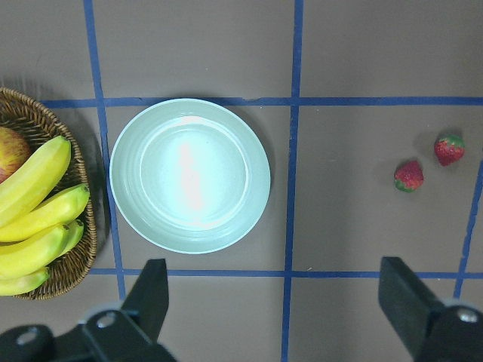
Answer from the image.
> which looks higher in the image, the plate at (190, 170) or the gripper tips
the plate at (190, 170)
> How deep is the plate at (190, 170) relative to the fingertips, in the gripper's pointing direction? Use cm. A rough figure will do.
29 cm
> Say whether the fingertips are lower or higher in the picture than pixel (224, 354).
higher
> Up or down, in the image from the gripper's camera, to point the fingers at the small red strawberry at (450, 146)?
up
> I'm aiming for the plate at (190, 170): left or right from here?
left
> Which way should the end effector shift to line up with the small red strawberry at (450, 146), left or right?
right
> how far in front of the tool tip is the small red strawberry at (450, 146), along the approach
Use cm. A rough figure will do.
27 cm
